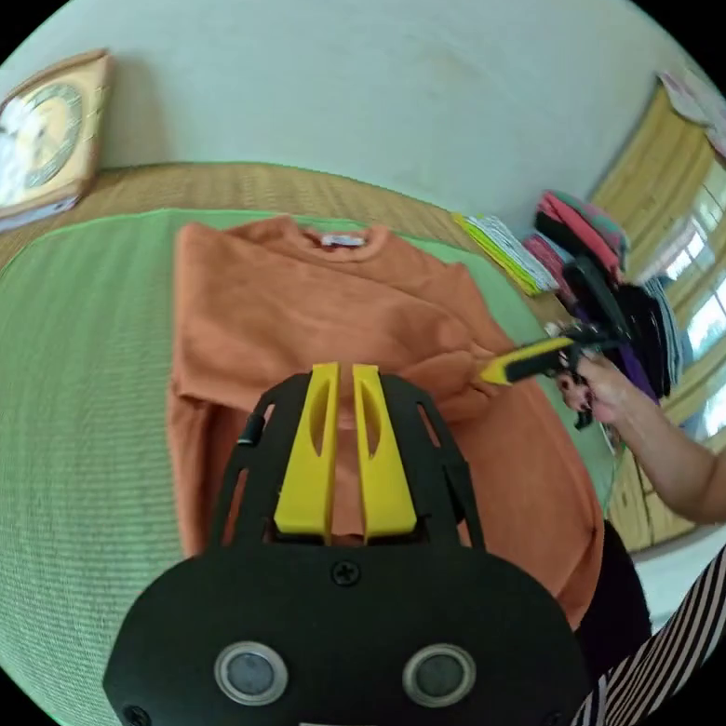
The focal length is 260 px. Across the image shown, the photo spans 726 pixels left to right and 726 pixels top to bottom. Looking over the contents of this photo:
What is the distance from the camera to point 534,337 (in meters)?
0.610

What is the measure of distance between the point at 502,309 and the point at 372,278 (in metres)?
0.377

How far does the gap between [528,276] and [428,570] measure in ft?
3.175

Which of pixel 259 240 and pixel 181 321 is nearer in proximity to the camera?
pixel 181 321

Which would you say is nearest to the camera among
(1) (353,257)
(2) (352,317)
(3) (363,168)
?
(2) (352,317)

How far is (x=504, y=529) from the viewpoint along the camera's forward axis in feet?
0.891

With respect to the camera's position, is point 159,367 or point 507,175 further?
point 507,175

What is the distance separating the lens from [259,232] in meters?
0.372

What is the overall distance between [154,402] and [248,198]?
44.7cm

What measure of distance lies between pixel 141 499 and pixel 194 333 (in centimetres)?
16.3

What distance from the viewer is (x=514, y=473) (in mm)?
324

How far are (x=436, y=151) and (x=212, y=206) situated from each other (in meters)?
0.757

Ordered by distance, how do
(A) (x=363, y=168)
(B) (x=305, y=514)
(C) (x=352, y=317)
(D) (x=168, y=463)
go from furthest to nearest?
(A) (x=363, y=168), (C) (x=352, y=317), (D) (x=168, y=463), (B) (x=305, y=514)

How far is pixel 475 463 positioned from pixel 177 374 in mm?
361

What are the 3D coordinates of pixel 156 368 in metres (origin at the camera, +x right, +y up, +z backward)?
(-0.206, -0.003, -0.211)

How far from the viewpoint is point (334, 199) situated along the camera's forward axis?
566mm

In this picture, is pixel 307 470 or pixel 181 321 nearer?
pixel 307 470

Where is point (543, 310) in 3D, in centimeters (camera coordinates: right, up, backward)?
(61.5, 18.5, -76.3)

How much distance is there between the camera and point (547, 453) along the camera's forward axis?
14.36 inches

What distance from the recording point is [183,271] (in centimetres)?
25.2

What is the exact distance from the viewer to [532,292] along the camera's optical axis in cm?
76.5

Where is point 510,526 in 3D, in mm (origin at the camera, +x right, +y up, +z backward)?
(203, -215, -276)

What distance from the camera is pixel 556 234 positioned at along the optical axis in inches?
37.16
